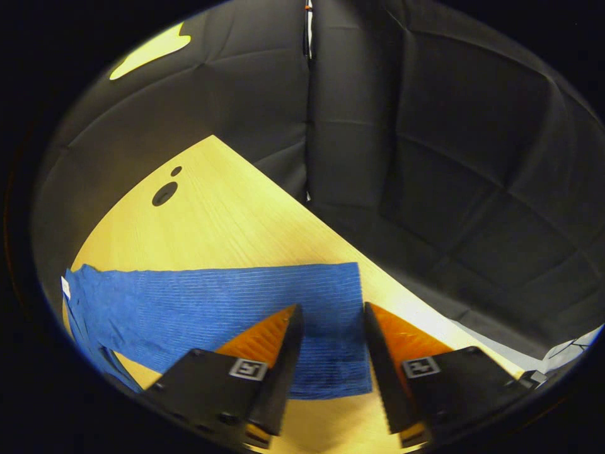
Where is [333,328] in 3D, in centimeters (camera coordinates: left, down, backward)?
(-2.2, 8.8, -13.5)

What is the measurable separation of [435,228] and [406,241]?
0.401 feet

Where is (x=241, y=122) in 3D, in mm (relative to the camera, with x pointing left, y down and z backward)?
(161, -296, -428)

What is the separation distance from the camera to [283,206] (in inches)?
9.37

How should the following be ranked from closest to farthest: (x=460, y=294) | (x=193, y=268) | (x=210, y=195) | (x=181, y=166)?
(x=193, y=268) < (x=210, y=195) < (x=181, y=166) < (x=460, y=294)

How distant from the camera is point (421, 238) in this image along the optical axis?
0.54m

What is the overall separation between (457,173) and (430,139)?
0.11 meters

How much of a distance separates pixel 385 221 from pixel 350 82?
0.50 meters

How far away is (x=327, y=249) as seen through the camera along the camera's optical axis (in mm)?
195

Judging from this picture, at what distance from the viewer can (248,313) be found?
0.15 m

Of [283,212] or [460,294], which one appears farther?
[460,294]

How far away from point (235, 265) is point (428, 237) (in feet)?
1.82

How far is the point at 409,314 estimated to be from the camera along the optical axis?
0.14 meters

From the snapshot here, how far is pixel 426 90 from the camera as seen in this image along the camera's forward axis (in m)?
0.26

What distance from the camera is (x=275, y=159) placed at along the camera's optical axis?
60.0cm

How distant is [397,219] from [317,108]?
45.0cm

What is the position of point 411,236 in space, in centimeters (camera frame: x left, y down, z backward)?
(-34.6, 3.4, -57.4)

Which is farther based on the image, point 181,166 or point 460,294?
point 460,294

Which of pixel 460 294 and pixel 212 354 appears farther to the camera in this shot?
pixel 460 294

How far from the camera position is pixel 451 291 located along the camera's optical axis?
496mm

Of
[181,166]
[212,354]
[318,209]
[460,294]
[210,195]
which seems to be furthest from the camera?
[318,209]

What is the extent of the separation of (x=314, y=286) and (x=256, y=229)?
100 mm

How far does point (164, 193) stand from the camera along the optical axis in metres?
0.30
